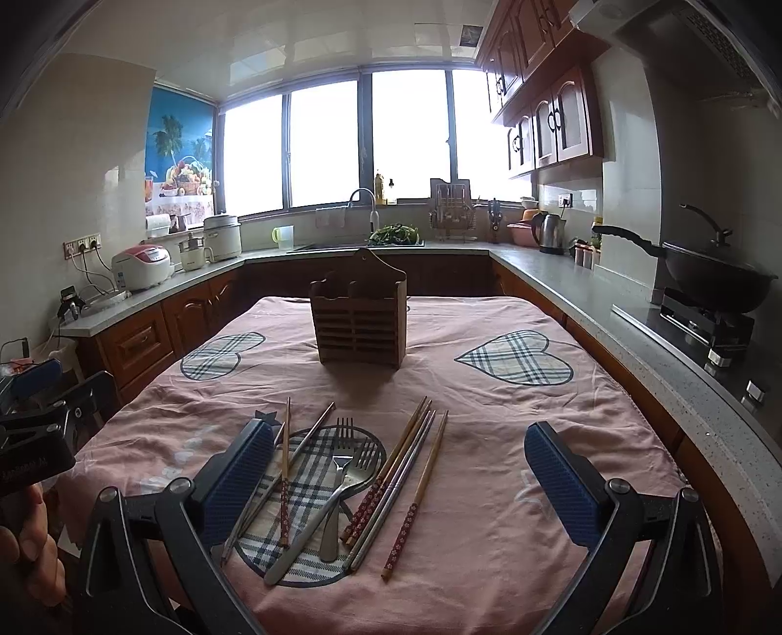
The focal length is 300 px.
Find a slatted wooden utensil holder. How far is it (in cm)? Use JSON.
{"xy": [359, 305], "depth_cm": 46.3}
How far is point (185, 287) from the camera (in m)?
1.153
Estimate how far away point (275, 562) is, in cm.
17.9
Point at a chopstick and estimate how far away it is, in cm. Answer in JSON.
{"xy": [397, 547], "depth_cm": 19.9}
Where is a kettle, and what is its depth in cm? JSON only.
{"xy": [547, 225], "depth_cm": 145.1}
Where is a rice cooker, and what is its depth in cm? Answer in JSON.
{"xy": [221, 230], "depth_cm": 161.3}
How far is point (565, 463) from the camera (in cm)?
7.7
